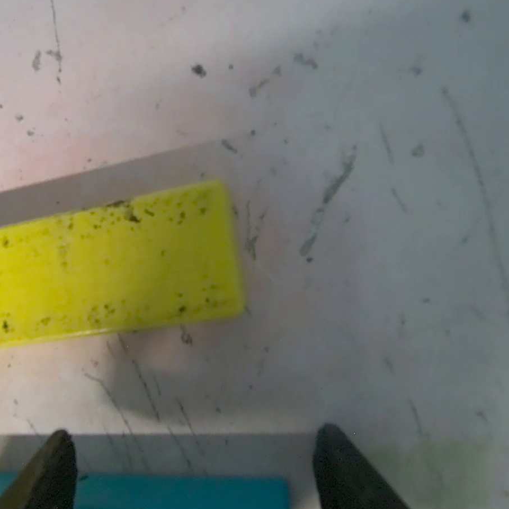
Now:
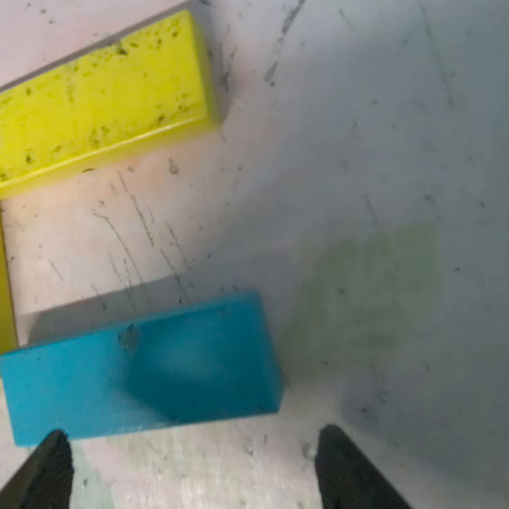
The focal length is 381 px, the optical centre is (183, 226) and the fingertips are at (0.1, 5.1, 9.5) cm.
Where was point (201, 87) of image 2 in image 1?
[235, 280]
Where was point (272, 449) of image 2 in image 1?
out of view
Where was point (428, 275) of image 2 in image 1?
[476, 496]
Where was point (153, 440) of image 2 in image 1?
out of view
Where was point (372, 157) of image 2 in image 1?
[421, 361]
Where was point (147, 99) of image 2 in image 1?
[164, 283]
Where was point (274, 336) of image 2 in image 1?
out of view
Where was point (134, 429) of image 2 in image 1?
out of view
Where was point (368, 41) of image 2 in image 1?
[423, 230]
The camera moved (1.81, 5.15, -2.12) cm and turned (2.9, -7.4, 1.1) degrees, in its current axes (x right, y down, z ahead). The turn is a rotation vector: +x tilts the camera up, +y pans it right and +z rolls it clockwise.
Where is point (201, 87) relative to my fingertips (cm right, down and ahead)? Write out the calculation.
Same point in image 1: (235, 280)
Lens distortion: small
Without the rotation = (235, 280) rotated by (-2.9, 7.4, -1.1) degrees = (288, 300)
Disparity in y = 300 - 87 = 213 px
Pixels from centre = 300 - 226 = 74 px
Depth = (focal length * move down - pixels from centre * move ahead) / disparity = (381 * 5.15 - 74 * (-2.12)) / 213 = (1962.15 - (-156.88)) / 213 = 2119.03 / 213 = 9.9 cm
Right of the camera ~ 0.5 cm
Down from the camera ~ -3.4 cm
From the fingertips = (right, down, depth) - fingertips = (0.5, -3.4, 9.9) - (0.1, 5.1, 9.5) = (0.4, -8.5, 0.4) cm
Between the fingers? no
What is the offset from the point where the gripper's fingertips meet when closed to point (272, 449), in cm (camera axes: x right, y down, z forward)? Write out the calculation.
Same point in image 1: out of view, so can't triangulate
Depth ~ 11.4 cm
Right of the camera ~ 2.6 cm
Down from the camera ~ 6.2 cm
From the fingertips = (right, down, depth) - fingertips = (2.6, 6.2, 11.4) - (0.1, 5.1, 9.5) = (2.5, 1.1, 1.9) cm
Between the fingers? no
